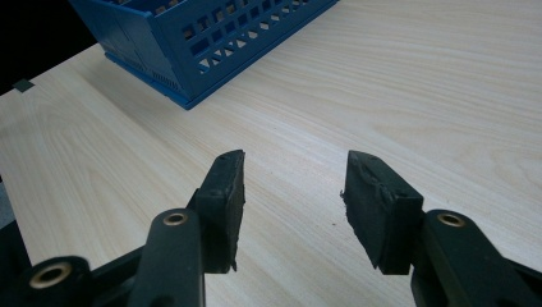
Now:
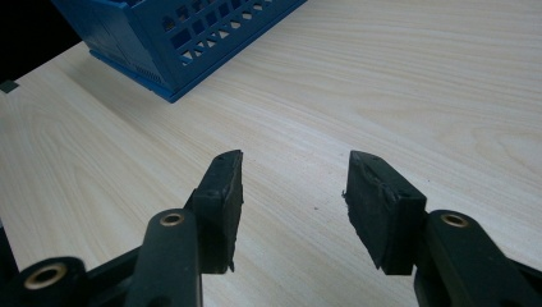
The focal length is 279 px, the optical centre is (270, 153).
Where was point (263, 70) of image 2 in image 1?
[280, 82]
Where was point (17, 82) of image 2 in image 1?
[32, 82]
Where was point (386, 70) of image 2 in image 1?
[403, 88]
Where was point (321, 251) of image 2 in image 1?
[339, 268]
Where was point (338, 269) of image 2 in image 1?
[356, 287]
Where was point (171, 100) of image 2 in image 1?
[187, 107]
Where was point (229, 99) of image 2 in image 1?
[245, 108]
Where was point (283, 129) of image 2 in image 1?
[300, 142]
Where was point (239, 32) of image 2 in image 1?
[256, 42]
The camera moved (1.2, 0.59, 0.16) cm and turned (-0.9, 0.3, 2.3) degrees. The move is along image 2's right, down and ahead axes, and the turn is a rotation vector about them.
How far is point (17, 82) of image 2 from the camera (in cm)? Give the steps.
Match in image 1: (32, 82)
Lens distortion: small
Without the rotation = (32, 82) rotated by (0.9, -0.3, -2.3) degrees = (26, 87)
Parallax in x = 26 - 17 = 9 px, too small to triangulate
Depth ~ 41.8 cm
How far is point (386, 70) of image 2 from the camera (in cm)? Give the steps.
Match in image 1: (403, 88)
Lens distortion: small
Without the rotation = (403, 88) rotated by (0.9, -0.3, -2.3) degrees = (399, 78)
Parallax in x = 399 - 386 = 13 px
Pixels from centre = 399 - 270 = 129 px
Depth = (focal length * move right - pixels from centre * move ahead) / parallax = (279 * 1.2 - 129 * 0.16) / 13 = (334.8 - 20.64) / 13 = 314.16 / 13 = 24.2 cm
